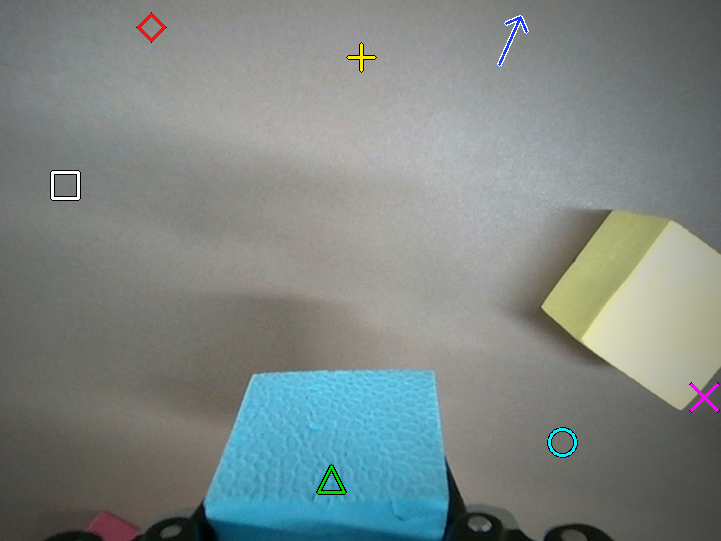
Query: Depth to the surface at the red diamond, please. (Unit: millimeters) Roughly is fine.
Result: 257
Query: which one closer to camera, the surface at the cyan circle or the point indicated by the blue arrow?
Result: point indicated by the blue arrow
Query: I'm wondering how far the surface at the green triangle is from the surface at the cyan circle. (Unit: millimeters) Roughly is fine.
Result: 210
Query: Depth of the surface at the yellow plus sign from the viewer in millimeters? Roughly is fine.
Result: 254
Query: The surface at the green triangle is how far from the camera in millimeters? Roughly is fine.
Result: 120
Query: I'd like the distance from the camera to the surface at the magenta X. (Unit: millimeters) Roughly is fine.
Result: 276
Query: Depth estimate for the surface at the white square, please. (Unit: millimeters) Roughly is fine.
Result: 275
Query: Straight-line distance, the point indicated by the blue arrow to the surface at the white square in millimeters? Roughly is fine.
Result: 247
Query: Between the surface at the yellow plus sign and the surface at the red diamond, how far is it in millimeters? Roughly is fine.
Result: 105
